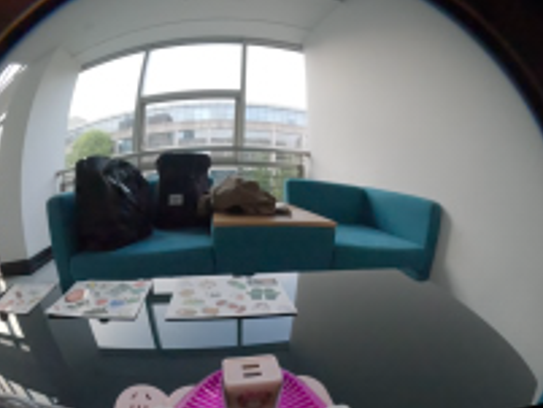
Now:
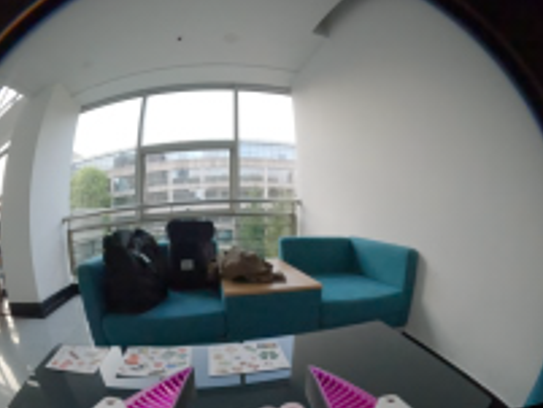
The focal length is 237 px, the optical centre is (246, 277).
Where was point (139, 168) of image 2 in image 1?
[138, 117]
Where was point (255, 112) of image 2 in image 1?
[264, 64]
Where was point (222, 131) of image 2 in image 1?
[229, 81]
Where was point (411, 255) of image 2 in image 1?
[435, 209]
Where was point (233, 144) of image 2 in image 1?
[239, 93]
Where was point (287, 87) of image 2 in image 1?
[299, 44]
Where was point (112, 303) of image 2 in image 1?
[83, 241]
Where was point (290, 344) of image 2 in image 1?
[294, 282]
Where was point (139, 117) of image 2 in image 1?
[140, 70]
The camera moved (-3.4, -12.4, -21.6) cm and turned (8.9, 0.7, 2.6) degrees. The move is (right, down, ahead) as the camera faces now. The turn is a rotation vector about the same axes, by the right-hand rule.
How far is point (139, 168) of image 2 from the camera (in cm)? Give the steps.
Same point in image 1: (138, 117)
Lens distortion: too large to triangulate
Estimated depth: about 273.0 cm
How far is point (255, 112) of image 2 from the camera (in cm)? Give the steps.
Same point in image 1: (264, 64)
Lens distortion: too large to triangulate
Estimated depth: about 275.0 cm
